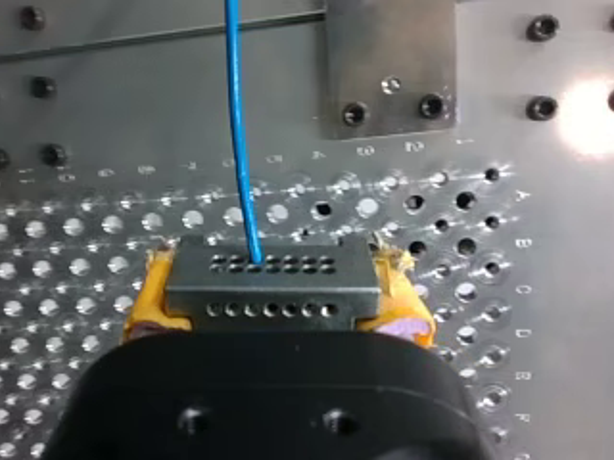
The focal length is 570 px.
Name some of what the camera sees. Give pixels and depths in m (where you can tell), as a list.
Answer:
- dark grey connector (269, 288): 0.115 m
- blue cable (238, 123)

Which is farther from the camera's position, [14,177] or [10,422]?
[10,422]

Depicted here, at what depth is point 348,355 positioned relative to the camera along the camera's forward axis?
85 mm

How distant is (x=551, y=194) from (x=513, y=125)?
33 millimetres

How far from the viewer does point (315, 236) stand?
0.26 metres

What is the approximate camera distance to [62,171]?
0.27m

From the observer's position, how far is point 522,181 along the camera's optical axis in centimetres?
24.5

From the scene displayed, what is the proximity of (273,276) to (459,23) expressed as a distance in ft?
0.53

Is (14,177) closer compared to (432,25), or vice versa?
(432,25)

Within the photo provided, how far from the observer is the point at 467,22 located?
23.4 centimetres

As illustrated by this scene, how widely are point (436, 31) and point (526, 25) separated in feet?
0.11

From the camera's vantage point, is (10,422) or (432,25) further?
(10,422)

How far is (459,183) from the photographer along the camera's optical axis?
9.74 inches

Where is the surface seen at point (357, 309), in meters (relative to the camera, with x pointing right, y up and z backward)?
(0.010, -0.016, -0.116)

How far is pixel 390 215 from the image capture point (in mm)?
254

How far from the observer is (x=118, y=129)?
260 mm

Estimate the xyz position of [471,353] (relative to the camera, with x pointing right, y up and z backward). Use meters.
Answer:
(0.073, -0.055, -0.262)

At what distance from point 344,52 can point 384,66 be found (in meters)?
0.02
